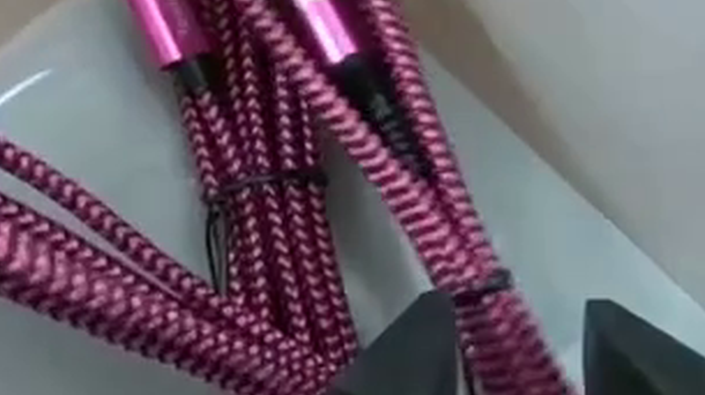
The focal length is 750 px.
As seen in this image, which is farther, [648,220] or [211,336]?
[648,220]

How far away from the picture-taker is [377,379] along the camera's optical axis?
7.9 cm

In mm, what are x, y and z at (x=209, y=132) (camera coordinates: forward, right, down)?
(130, -23, -11)

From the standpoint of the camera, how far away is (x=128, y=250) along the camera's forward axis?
0.382ft

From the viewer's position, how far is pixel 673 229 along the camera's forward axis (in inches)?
5.39

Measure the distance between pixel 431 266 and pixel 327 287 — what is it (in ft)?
0.071

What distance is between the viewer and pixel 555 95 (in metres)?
0.136

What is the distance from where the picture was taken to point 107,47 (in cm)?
13.8

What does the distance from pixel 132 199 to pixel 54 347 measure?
0.027 meters

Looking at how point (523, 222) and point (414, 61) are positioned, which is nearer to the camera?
point (414, 61)

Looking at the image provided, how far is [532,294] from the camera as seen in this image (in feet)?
0.463

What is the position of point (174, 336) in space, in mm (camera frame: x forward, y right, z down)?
(109, -24, 19)

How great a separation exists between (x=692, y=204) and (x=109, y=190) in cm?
10.2

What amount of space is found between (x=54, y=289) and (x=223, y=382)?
0.026 metres

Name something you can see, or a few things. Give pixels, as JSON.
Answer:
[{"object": "pink braided USB cable", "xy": [306, 148]}]

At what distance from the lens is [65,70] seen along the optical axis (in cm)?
13.6

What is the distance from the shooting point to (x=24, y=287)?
0.339 feet
